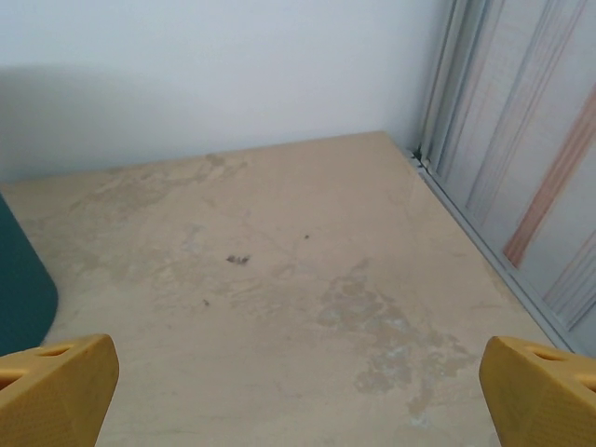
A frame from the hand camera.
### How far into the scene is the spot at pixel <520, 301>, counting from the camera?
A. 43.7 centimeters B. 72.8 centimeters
A.

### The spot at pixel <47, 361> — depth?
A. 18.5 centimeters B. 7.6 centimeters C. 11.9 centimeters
B.

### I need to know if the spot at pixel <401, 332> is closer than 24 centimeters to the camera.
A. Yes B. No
B.

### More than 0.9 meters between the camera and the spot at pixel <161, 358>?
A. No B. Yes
A.

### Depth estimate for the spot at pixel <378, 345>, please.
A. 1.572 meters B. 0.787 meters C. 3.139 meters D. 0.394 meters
D.

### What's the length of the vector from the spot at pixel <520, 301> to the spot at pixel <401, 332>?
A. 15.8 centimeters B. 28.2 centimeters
A.

